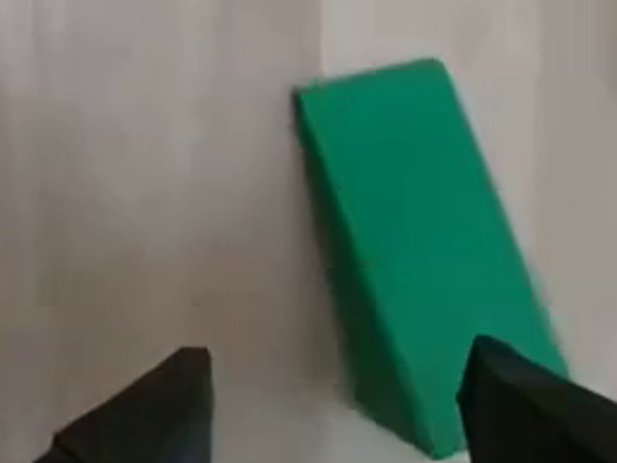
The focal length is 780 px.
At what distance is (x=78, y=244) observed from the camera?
123 millimetres

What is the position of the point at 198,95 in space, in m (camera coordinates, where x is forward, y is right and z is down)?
(0.129, -0.018, -0.022)

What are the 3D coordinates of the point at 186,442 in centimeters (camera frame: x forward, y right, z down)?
(9.1, -1.4, 2.5)

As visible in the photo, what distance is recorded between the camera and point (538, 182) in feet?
0.523

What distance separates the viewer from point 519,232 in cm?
15.8

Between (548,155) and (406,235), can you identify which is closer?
(406,235)

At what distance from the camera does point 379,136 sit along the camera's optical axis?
0.442 ft

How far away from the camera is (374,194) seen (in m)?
0.132

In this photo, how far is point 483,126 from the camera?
0.501 ft

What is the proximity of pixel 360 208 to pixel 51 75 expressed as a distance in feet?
0.175

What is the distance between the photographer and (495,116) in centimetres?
15.4

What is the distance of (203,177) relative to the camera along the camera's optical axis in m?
0.131

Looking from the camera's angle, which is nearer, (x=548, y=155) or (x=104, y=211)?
(x=104, y=211)

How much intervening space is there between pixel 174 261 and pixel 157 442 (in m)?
0.055

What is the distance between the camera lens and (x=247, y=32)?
0.132 metres

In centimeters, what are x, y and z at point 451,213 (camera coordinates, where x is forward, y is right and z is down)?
(13.4, 2.4, -0.3)

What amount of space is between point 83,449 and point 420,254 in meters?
0.073

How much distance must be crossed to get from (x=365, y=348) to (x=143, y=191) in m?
0.046

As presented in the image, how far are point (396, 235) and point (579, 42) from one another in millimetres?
63

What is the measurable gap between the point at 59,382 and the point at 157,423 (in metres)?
0.050

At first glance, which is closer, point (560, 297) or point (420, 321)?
point (420, 321)
